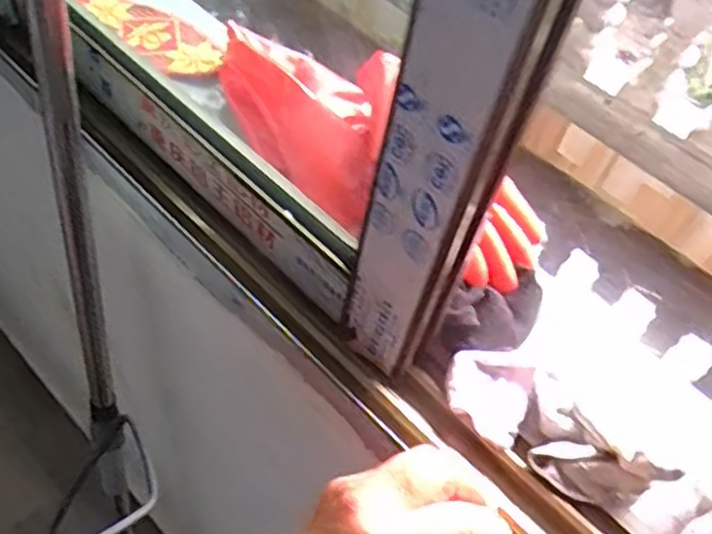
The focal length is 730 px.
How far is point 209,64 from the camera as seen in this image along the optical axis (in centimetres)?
66.4

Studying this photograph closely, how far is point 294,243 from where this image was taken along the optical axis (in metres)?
0.486

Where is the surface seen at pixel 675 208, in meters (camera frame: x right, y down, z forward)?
(0.768, -0.138, 1.900)

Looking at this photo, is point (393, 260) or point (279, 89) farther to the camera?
point (279, 89)

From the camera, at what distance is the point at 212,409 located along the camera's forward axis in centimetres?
77.7

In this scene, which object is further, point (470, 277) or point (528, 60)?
point (470, 277)

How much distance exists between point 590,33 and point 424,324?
1656mm

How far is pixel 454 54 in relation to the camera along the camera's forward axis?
0.300 meters

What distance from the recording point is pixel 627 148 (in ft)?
6.398

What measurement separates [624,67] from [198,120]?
5.355 feet

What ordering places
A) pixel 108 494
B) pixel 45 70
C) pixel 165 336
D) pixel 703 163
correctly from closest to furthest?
pixel 45 70, pixel 165 336, pixel 108 494, pixel 703 163

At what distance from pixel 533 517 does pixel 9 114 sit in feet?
3.706

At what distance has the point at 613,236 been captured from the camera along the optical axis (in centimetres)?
192.7

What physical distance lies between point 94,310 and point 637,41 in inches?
65.04

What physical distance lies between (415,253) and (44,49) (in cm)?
25.6

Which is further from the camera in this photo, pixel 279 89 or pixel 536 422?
pixel 279 89

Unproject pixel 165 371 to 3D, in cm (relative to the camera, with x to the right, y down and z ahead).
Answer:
(-19.5, 10.7, 72.8)

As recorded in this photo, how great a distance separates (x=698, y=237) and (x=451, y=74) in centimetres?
175.5

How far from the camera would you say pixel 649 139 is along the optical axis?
1.924 meters

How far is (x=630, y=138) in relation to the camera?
1945mm

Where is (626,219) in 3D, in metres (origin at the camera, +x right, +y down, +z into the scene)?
(0.674, -0.114, 1.953)

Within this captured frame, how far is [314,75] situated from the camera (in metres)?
0.635

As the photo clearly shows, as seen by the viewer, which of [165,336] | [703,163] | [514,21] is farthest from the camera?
[703,163]
